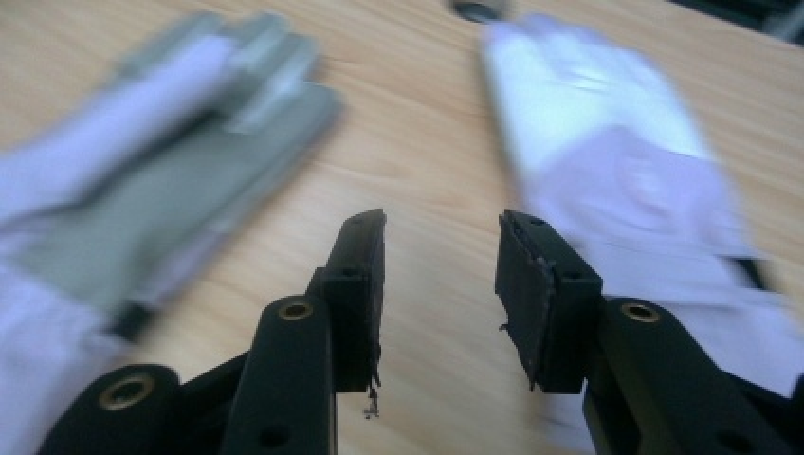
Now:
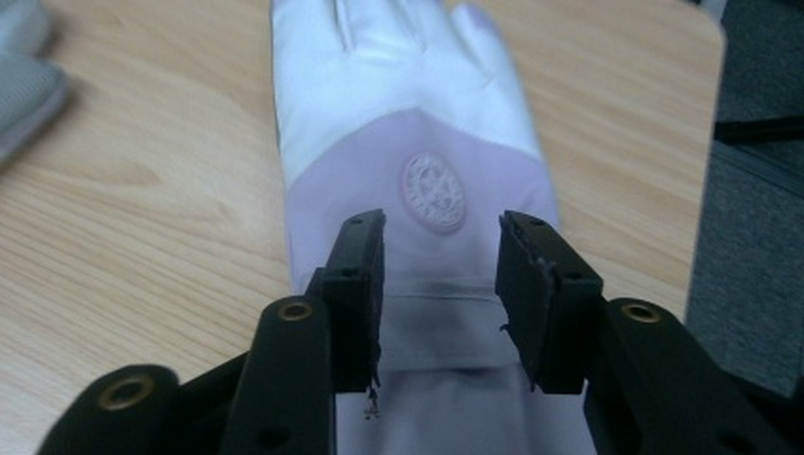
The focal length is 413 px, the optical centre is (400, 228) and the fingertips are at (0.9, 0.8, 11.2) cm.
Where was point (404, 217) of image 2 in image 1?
[629, 205]
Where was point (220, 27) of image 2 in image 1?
[432, 64]
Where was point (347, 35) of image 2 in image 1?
[557, 69]
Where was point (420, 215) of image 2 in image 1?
[642, 203]
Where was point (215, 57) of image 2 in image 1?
[433, 87]
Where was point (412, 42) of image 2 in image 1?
[605, 75]
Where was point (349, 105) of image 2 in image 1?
[571, 120]
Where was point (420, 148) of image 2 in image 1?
[627, 155]
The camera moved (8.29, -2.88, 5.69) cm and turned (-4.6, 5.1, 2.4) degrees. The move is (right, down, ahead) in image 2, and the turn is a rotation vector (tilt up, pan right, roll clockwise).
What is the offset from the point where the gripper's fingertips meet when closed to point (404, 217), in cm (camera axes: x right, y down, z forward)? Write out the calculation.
In image 1: (629, 205)
Lens distortion: small
Without the rotation = (629, 205) rotated by (4.6, -5.1, -2.4) degrees = (583, 165)
Shift in x = 583 − 404 = 179 px
Pixels from centre = 583 − 400 = 183 px
Depth = (focal length × move right − pixels from centre × move ahead) / shift = (413 × 8.29 − 183 × 5.69) / 179 = (3423.77 − 1041.27) / 179 = 2382.5 / 179 = 13.3 cm
Right of the camera = (x − centre x) × depth / focal length = (404 − 400) × 13.3 / 413 = 0.1 cm
Down from the camera = (y − centre y) × depth / focal length = (217 − 228) × 13.3 / 413 = -0.4 cm
Offset = (right, down, depth) − fingertips = (0.1, -0.4, 13.3) − (0.9, 0.8, 11.2) = (-0.8, -1.2, 2.1) cm
Between the fingers? no
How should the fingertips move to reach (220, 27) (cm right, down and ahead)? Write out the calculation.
In image 1: (432, 64)
Lens distortion: small
Without the rotation = (432, 64) rotated by (4.6, -5.1, -2.4) degrees = (388, 24)
Shift in x = 388 − 220 = 168 px
Pixels from centre = 388 − 400 = -12 px
Depth = (focal length × move right − pixels from centre × move ahead) / shift = (413 × 8.29 − (-12) × 5.69) / 168 = (3423.77 − (-68.28)) / 168 = 3492.05 / 168 = 20.8 cm
Right of the camera = (x − centre x) × depth / focal length = (220 − 400) × 20.8 / 413 = -9.1 cm
Down from the camera = (y − centre y) × depth / focal length = (27 − 228) × 20.8 / 413 = -10.1 cm
Offset = (right, down, depth) − fingertips = (-9.1, -10.1, 20.8) − (0.9, 0.8, 11.2) = (-10.0, -10.9, 9.6) cm
Between the fingers? no
